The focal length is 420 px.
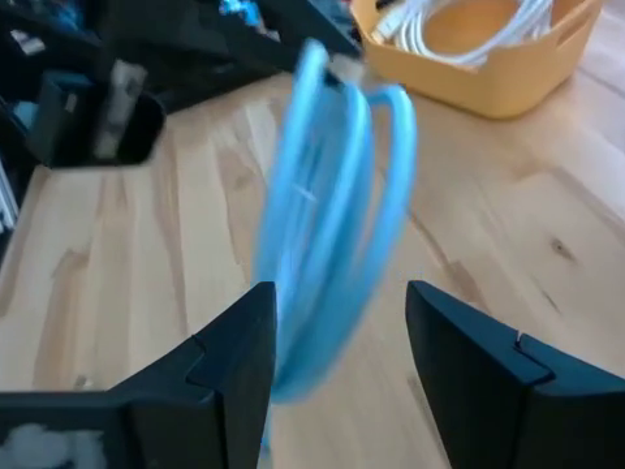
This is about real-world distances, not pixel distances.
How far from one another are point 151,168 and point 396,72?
277 millimetres

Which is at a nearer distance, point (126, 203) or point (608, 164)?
point (608, 164)

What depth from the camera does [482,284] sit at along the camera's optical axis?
27.4 centimetres

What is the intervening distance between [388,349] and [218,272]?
14.9 centimetres

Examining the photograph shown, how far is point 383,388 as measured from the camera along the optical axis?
246 mm

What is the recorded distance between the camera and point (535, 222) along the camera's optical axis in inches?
11.64

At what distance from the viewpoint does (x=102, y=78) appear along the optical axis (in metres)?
0.17

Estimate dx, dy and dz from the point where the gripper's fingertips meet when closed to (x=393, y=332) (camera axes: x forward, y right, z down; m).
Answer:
(0.158, 0.042, 0.044)

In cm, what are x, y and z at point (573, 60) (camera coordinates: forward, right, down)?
(36.3, 22.6, -15.0)

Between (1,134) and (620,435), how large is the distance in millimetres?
605

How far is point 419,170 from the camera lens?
14.03 inches

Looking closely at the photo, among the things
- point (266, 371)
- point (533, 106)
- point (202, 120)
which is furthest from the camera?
point (202, 120)

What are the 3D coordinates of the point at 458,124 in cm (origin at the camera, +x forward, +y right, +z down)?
(38.3, 13.3, -10.0)

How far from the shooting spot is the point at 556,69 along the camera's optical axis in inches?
13.65

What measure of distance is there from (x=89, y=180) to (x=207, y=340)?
0.47 metres

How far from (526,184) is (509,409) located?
0.29 metres

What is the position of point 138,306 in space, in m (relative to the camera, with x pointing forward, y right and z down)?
(0.332, -0.137, 0.057)

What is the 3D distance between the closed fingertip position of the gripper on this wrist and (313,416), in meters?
0.16

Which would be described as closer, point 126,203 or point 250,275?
point 250,275

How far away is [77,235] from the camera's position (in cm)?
41.3

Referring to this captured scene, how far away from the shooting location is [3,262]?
414 millimetres

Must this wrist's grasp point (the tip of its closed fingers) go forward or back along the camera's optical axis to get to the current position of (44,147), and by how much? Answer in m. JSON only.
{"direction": "forward", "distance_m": 0.048}

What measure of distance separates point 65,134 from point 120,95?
2.7cm

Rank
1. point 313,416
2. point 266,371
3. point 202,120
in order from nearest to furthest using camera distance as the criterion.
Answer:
point 266,371 → point 313,416 → point 202,120

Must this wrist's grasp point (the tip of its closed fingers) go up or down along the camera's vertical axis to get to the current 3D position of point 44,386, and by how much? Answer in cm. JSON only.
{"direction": "down", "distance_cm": 9.2}

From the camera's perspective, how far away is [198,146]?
0.47 metres
